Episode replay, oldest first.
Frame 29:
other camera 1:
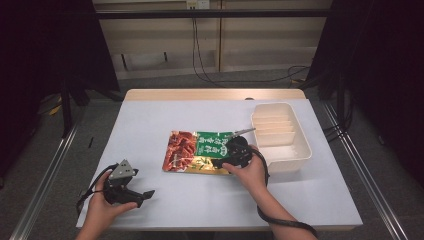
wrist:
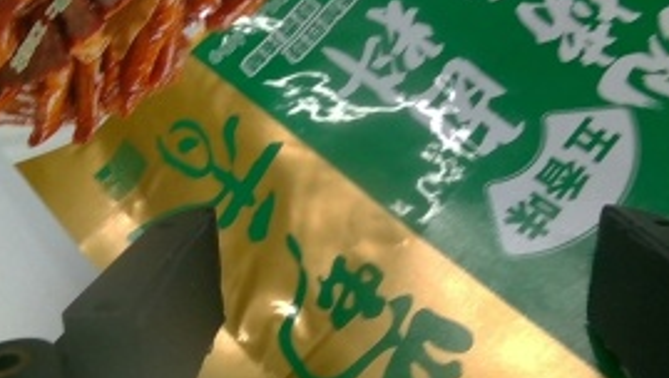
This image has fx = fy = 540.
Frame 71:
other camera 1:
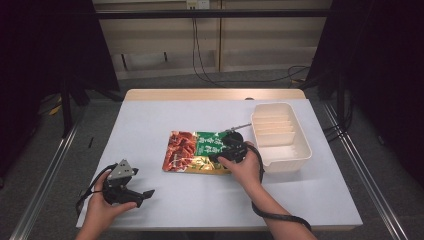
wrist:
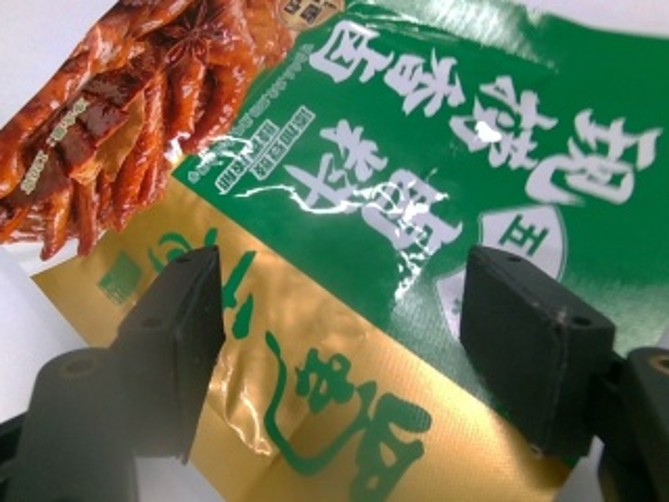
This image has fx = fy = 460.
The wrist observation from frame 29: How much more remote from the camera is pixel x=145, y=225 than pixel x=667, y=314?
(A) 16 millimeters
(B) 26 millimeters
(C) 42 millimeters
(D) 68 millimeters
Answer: D
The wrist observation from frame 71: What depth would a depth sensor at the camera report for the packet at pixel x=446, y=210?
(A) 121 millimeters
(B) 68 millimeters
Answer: A
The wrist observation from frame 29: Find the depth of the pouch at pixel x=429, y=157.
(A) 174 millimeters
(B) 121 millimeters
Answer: B
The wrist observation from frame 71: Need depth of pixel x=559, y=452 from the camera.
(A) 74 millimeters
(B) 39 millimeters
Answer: A
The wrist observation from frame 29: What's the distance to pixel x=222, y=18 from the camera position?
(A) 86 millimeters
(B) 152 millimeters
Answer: B
